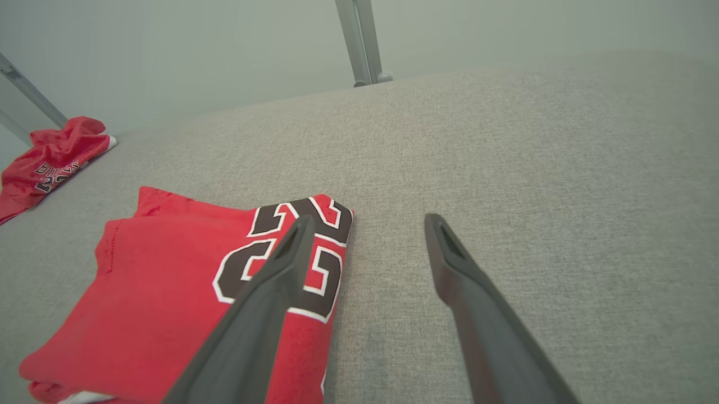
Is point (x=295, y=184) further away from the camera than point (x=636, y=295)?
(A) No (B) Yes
B
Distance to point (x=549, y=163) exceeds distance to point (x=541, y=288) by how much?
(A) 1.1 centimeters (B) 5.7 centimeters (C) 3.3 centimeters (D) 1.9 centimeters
B
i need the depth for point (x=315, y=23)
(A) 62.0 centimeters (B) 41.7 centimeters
A
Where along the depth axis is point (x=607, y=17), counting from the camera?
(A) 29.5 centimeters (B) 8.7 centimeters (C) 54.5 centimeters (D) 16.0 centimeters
C
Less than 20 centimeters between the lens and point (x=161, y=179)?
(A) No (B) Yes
A
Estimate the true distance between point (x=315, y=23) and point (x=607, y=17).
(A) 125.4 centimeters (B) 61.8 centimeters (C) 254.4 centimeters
B
